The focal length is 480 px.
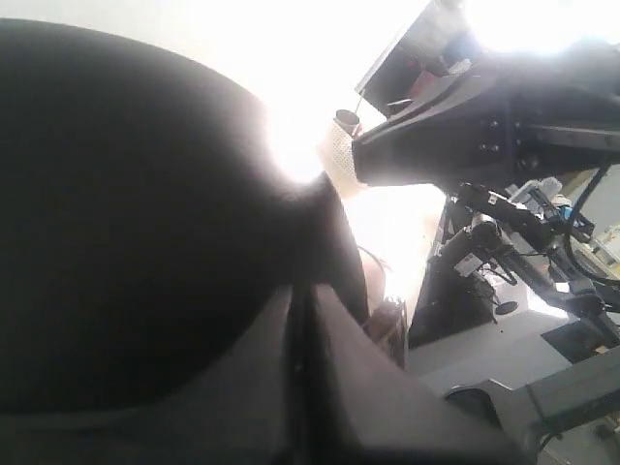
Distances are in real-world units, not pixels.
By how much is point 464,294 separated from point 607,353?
0.81 metres

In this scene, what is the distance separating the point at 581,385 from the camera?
57.6cm

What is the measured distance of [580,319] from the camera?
1176mm

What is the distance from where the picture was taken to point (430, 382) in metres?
1.31

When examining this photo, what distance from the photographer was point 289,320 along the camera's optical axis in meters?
0.10

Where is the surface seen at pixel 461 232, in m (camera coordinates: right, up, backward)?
(0.377, -0.054, -1.171)

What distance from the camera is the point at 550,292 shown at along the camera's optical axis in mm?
1120

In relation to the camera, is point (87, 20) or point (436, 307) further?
point (436, 307)

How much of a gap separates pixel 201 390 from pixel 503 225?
1.18 m

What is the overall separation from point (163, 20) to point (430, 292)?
106.6cm

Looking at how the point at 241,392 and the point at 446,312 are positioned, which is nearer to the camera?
the point at 241,392

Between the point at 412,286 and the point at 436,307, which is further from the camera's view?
the point at 436,307

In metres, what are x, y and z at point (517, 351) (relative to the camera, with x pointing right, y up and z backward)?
(0.542, -0.362, -1.242)

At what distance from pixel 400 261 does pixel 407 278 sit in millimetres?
61

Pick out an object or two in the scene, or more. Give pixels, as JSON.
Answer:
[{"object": "dark dome", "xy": [127, 214]}]

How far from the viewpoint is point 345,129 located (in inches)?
52.25

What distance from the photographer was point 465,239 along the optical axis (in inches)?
45.68

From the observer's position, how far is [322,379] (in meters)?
0.08
